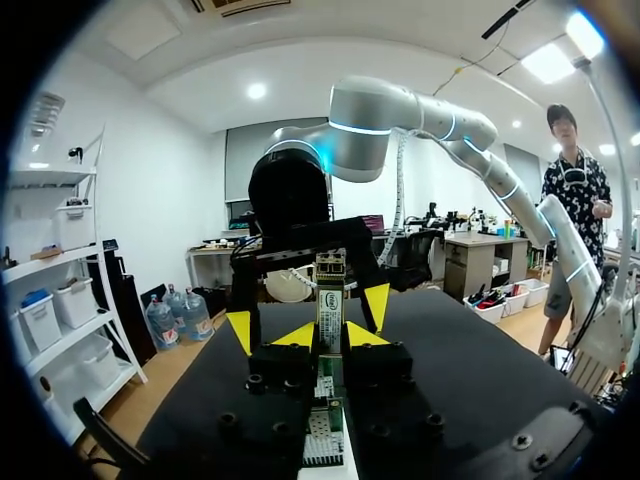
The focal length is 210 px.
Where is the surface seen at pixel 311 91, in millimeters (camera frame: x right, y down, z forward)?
(-222, -1864, 2064)

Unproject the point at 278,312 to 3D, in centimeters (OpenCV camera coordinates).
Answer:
(-15.3, 20.3, 59.3)

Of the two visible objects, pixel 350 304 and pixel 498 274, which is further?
pixel 498 274

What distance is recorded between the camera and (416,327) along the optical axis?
44.5 cm

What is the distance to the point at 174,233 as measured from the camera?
6.764ft

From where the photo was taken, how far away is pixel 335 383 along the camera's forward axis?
0.30 metres

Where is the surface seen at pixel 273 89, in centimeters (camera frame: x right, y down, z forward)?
(-66.1, -182.4, 191.8)

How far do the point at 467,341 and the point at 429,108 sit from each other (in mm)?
462

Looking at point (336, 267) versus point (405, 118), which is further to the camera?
point (405, 118)

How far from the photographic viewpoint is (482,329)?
0.37 metres

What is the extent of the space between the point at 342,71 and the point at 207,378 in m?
2.53

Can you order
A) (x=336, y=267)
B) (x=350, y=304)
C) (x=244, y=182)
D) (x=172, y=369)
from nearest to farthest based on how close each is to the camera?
1. (x=336, y=267)
2. (x=350, y=304)
3. (x=172, y=369)
4. (x=244, y=182)

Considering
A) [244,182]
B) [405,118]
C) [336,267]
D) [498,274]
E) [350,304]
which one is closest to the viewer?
[336,267]

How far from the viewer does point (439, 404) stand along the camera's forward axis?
21.1 centimetres

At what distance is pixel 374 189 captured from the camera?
294.9 cm

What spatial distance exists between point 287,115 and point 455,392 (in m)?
3.36

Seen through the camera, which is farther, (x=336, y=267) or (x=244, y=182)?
(x=244, y=182)

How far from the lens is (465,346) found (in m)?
0.33

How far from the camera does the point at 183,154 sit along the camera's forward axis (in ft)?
7.01

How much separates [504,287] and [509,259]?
0.32 m

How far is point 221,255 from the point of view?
9.867 feet

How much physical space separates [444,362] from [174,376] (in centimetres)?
166.1

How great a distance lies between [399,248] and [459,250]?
3.283ft
